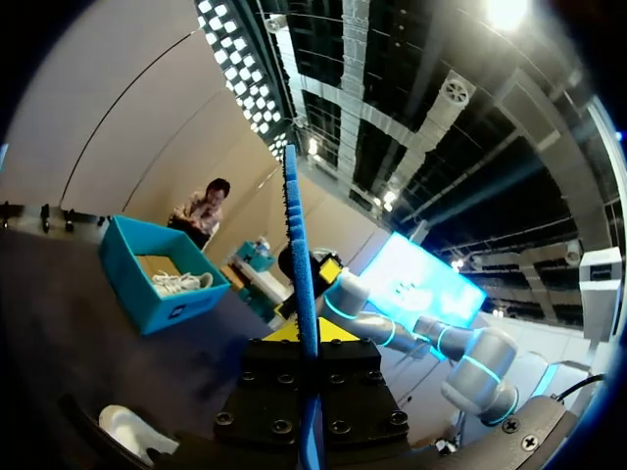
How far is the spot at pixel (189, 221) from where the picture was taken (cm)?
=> 157.1 cm
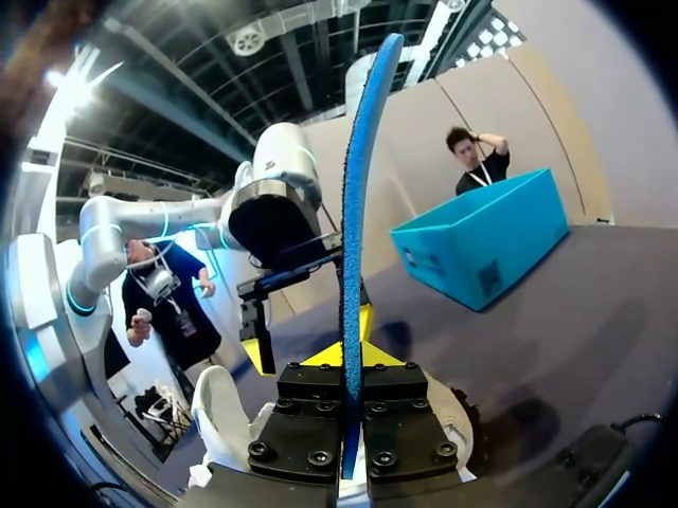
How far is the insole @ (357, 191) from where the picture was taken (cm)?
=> 7.2 cm
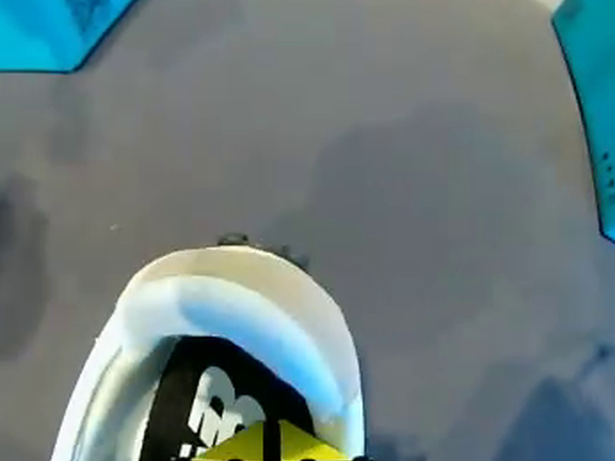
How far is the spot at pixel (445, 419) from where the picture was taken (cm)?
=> 16.7 cm
